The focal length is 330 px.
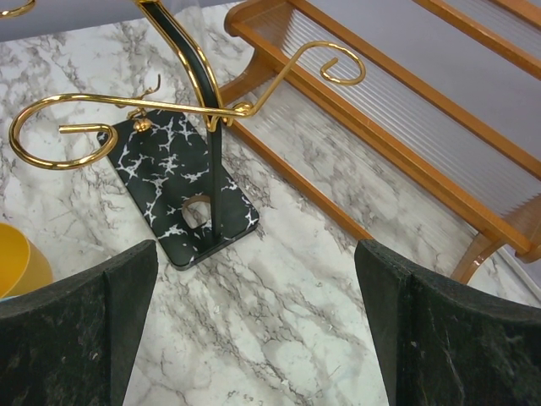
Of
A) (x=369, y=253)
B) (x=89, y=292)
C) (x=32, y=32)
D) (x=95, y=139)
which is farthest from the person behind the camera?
(x=32, y=32)

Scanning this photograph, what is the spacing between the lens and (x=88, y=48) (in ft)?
2.046

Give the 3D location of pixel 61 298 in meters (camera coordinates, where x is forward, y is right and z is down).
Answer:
(0.083, -0.053, 0.024)

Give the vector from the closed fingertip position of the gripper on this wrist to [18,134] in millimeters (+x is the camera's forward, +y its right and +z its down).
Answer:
(21, -124, -55)

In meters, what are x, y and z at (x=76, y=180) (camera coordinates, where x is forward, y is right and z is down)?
(0.489, -0.290, -0.035)

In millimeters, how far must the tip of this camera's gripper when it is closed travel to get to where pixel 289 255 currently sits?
341

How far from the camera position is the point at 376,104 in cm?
51.4

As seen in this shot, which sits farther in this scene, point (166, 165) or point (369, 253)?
point (166, 165)

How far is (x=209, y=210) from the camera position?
498 millimetres

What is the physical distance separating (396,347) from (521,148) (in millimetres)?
453

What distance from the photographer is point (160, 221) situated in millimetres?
458

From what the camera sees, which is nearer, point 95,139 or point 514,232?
point 514,232

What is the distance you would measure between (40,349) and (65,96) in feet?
0.548

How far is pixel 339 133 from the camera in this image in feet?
2.019

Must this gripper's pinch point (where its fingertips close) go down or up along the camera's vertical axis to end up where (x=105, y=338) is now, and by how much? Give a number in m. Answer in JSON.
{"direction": "down", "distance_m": 0.022}

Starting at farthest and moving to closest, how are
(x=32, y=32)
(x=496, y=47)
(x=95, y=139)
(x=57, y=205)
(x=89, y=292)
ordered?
(x=32, y=32) → (x=95, y=139) → (x=57, y=205) → (x=496, y=47) → (x=89, y=292)

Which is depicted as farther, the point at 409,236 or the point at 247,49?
the point at 247,49

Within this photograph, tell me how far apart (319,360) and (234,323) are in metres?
0.117

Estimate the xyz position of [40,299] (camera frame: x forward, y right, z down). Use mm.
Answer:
(82, -58, 24)

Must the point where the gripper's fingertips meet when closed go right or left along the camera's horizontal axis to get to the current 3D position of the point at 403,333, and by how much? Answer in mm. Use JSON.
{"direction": "right", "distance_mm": 46}

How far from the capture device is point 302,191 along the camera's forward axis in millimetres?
531

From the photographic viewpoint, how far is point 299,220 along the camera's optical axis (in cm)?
51.5

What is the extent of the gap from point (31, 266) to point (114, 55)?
0.498 metres

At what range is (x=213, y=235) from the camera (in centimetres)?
45.5

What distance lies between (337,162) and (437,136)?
0.528 ft

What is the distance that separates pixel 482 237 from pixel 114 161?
1.911ft

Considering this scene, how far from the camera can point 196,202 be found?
49.7cm
